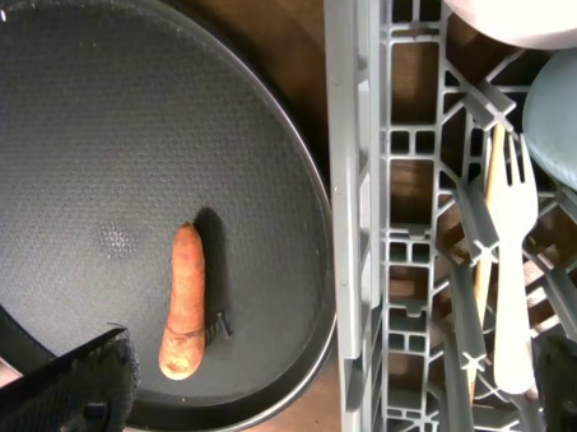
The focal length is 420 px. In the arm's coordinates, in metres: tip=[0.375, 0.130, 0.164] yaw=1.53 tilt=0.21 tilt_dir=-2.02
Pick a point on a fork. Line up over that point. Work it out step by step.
Fork: pixel (515, 213)
Where the gripper would land: (377, 201)
Gap right in the picture ≈ 0.067 m
Gap up in the picture ≈ -0.010 m
Picture right, in the arm's axes = (cos(yaw), sin(yaw)) = (cos(1.53), sin(1.53)) = (0.041, 0.999)
Picture up, in the arm's axes = (-sin(yaw), cos(yaw)) = (-0.999, 0.041)
Move = gap right × picture right + gap up × picture up = 0.067 × (0.041, 0.999) + (-0.010) × (-0.999, 0.041) = (0.013, 0.067) m
Target = tip + move = (0.375, 0.130) + (0.013, 0.067) = (0.388, 0.197) m
Distance to move = √(0.013² + 0.067²) = 0.068 m
Lined up before the move (within 0.02 m)? 0.068 ≥ 0.02, so no
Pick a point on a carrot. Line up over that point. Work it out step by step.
Carrot: pixel (180, 349)
Where the gripper would land: (377, 201)
Gap right in the picture ≈ -0.143 m
Gap up in the picture ≈ -0.139 m
Picture right, in the arm's axes = (cos(yaw), sin(yaw)) = (cos(1.53), sin(1.53)) = (0.041, 0.999)
Picture up, in the arm's axes = (-sin(yaw), cos(yaw)) = (-0.999, 0.041)
Move = gap right × picture right + gap up × picture up = -0.143 × (0.041, 0.999) + (-0.139) × (-0.999, 0.041) = (0.133, -0.149) m
Target = tip + move = (0.375, 0.130) + (0.133, -0.149) = (0.508, -0.019) m
Distance to move = √(0.133² + (-0.149)²) = 0.200 m
Lined up before the move (within 0.02 m)? 0.200 ≥ 0.02, so no
